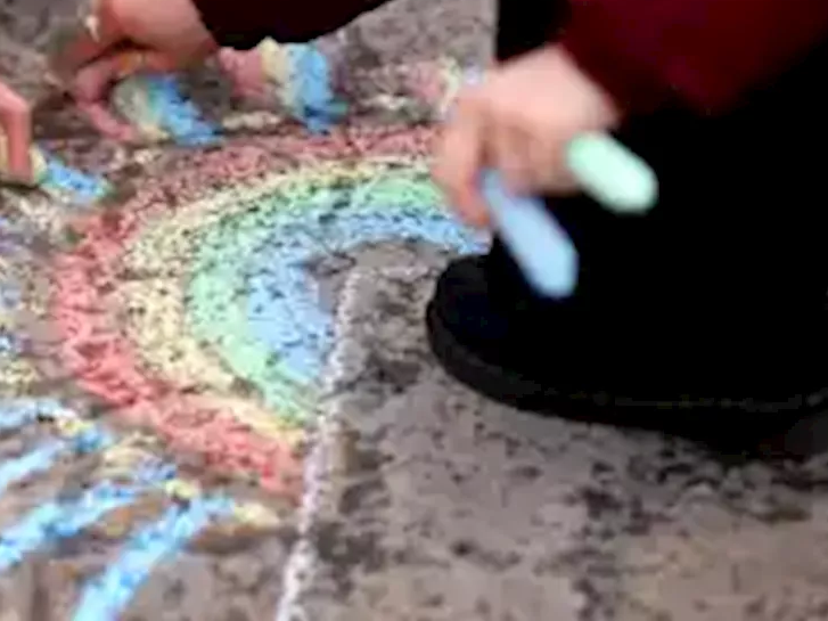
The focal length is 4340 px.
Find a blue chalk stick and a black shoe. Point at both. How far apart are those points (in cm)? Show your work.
Blue chalk stick: pixel (532, 238), depth ≈ 226.6 cm
Black shoe: pixel (642, 365), depth ≈ 252.5 cm
Difference across the image ≈ 11.1 cm
Depth difference = 252.5 - 226.6 = 25.9 cm
Distance = √(difference across the image² + depth difference²) = √(11.1² + 25.9²) = 28.2 cm
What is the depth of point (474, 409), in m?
2.58
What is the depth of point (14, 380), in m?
2.63
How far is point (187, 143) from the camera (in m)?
2.93
